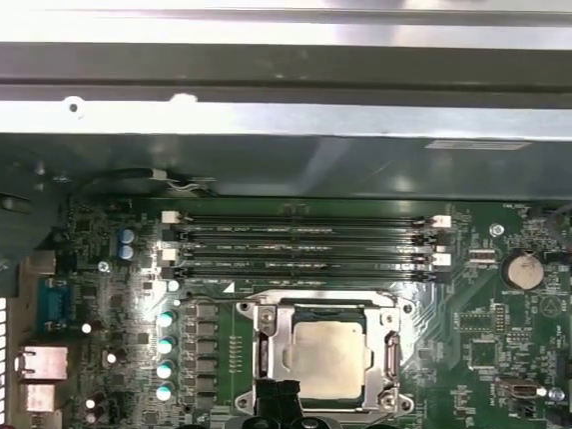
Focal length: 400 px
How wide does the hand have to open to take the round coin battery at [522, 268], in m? 0.023
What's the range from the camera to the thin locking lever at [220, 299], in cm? 22.9
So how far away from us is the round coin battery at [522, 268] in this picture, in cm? 22.3
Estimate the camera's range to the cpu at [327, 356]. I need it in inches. 8.7
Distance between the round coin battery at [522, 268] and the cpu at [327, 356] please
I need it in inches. 4.8
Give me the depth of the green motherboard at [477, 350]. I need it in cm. 22.8
